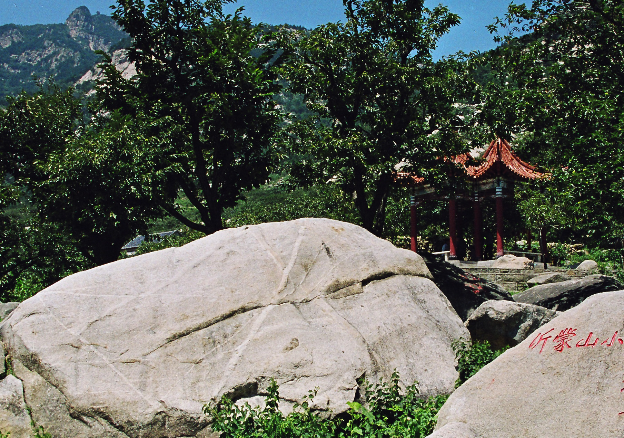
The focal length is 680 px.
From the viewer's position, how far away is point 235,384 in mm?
8969

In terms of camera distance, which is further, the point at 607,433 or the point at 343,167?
the point at 343,167

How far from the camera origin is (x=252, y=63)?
57.4 ft

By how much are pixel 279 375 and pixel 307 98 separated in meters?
10.0

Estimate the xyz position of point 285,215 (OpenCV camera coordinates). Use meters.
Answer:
(-1.50, -0.21, 39.11)

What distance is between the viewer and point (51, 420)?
28.2ft

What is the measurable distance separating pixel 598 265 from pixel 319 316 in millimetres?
22066

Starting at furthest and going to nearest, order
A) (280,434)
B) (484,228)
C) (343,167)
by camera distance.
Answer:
(484,228)
(343,167)
(280,434)

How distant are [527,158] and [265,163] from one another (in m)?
9.82

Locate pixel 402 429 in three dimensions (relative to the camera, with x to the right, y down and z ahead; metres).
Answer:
(1.10, 2.55, 8.06)

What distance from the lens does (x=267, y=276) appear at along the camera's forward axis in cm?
1036

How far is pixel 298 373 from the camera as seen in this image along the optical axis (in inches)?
360

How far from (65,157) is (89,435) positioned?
32.0 ft

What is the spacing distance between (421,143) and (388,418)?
846 centimetres

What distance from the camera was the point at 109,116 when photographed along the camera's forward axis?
67.7 ft

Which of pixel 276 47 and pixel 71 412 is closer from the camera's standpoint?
pixel 71 412

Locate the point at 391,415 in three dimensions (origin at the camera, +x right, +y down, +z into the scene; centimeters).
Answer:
(107, 265, 898)

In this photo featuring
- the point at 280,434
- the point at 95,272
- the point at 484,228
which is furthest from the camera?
the point at 484,228

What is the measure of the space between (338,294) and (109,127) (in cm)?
934

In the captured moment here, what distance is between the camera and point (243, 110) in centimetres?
1753

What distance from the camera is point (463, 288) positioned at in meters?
16.3

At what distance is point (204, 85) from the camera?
18.0m
